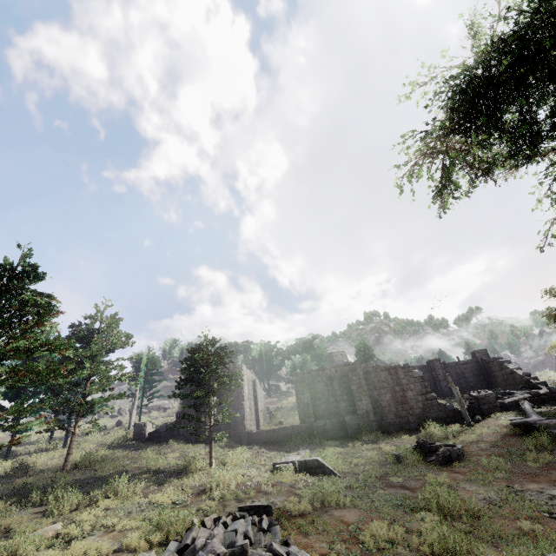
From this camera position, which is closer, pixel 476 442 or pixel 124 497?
pixel 124 497

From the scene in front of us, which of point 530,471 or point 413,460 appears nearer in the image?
point 530,471

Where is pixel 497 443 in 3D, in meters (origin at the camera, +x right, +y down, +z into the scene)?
(12.66, 9.55, 16.05)

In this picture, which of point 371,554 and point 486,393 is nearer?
point 371,554

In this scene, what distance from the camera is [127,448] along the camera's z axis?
74.1ft

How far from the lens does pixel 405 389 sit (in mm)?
23719

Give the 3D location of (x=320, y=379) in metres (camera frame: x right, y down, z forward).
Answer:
(3.90, 9.36, 25.72)

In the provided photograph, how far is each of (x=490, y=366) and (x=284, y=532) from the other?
30417 mm

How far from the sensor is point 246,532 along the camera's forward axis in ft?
25.2

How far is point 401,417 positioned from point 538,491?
1263 cm

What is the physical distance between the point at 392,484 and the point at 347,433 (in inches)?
434

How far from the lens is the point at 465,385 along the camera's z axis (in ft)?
100

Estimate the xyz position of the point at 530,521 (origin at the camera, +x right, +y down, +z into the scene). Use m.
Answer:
(8.04, 7.77, 8.86)

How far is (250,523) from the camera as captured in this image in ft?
27.6

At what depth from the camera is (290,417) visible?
3512cm

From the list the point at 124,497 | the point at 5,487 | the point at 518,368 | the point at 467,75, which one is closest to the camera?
the point at 467,75

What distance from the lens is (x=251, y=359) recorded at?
2685 inches

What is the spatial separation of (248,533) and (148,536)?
3.24 metres

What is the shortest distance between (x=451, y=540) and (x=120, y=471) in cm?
1671

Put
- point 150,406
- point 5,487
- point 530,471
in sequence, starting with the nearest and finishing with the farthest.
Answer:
1. point 530,471
2. point 5,487
3. point 150,406

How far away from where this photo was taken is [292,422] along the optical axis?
32.7m

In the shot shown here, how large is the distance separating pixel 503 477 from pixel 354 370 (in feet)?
44.0

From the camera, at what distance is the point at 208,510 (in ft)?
33.3
